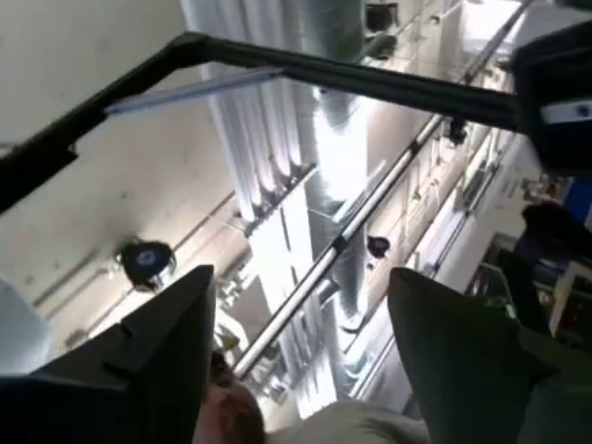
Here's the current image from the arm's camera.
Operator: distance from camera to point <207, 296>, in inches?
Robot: about 3.5 inches
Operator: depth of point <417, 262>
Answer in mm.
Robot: about 4690 millimeters
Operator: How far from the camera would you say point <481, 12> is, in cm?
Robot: about 429.5 centimeters
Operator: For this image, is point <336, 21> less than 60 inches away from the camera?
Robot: nope
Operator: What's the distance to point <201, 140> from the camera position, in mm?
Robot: about 2242 millimeters
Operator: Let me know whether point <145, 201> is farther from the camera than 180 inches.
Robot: nope
